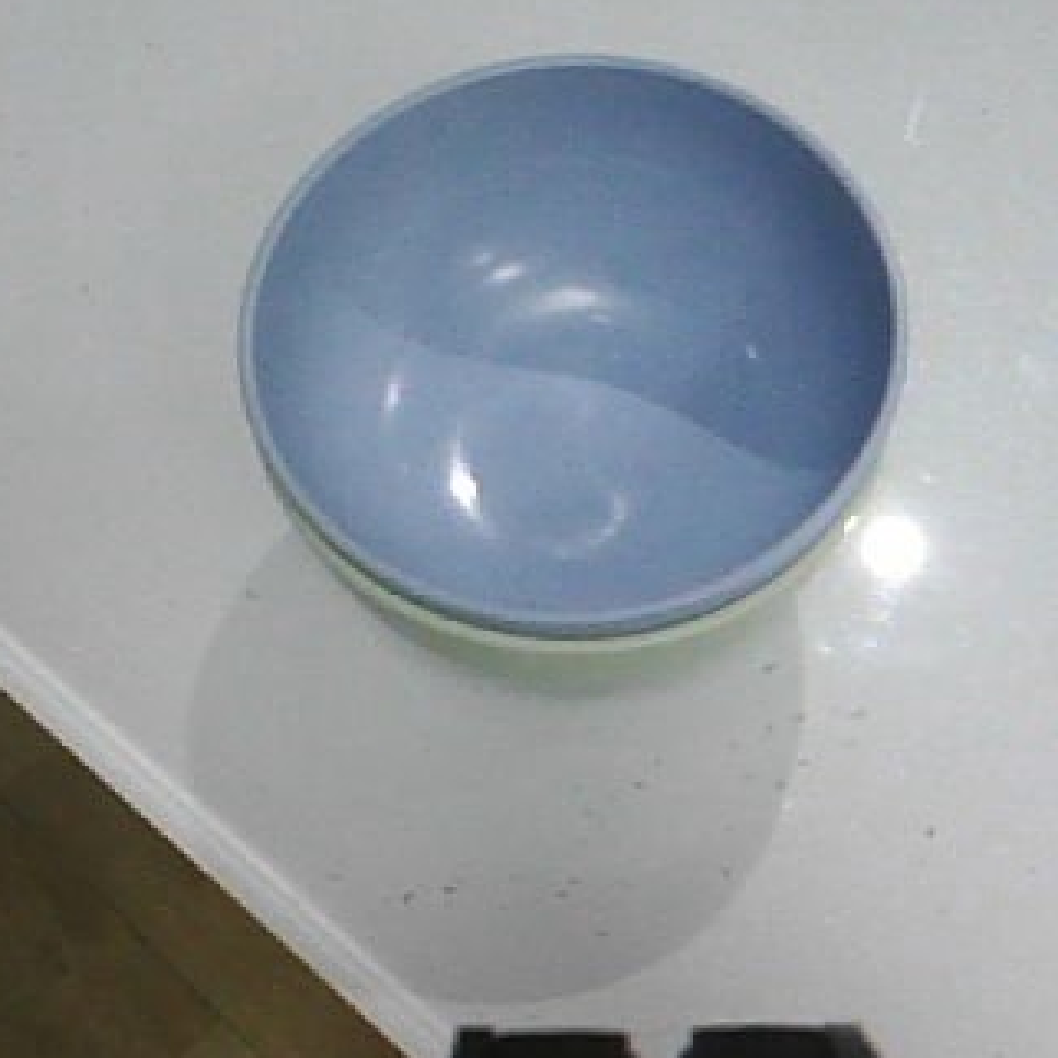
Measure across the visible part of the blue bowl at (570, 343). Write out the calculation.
Physical size ≈ 13.4 cm
Opposite edges: (241, 349), (898, 349)
Size in the image = 898 - 241 = 657 px
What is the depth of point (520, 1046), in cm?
10.9
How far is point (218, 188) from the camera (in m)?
0.44
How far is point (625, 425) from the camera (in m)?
0.38
